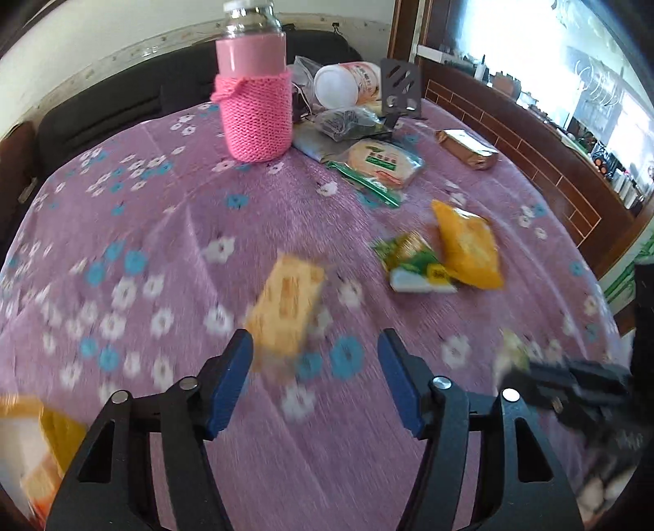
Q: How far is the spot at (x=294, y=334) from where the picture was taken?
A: 5.8 inches
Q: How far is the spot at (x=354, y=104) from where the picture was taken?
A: 12.7 inches
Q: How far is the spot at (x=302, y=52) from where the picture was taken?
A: 35.7 inches
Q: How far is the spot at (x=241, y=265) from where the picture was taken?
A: 7.0 inches
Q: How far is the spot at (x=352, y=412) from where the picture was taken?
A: 5.1 inches
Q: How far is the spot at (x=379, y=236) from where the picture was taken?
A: 7.8 inches
